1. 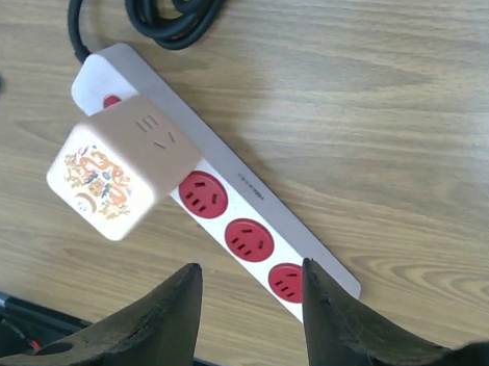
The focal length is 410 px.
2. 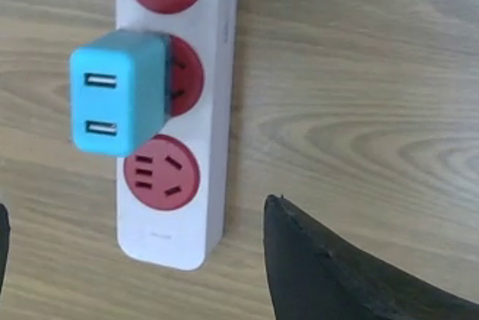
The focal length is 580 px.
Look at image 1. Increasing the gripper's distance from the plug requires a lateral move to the right.
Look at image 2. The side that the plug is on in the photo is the left.
